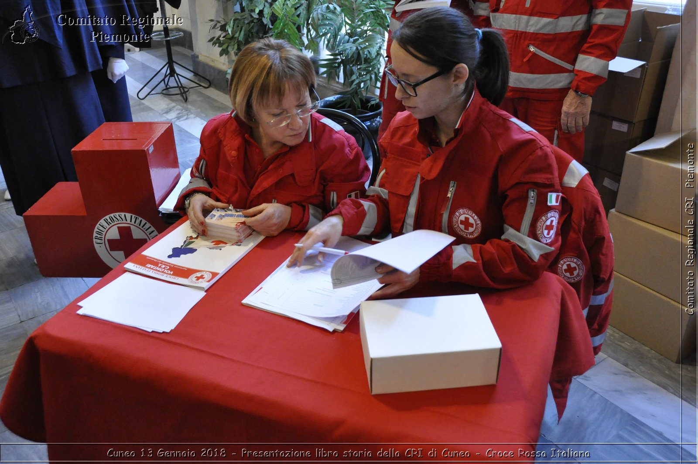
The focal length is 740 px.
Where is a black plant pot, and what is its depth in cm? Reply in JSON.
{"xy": [362, 113], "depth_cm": 389.6}
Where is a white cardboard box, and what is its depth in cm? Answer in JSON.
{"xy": [428, 343], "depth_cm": 158.9}
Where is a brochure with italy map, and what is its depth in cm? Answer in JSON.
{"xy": [190, 258], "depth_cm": 203.4}
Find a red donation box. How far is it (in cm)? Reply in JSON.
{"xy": [104, 201], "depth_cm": 260.0}
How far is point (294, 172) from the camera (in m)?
2.216
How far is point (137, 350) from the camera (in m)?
1.732
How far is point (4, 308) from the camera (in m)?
3.041
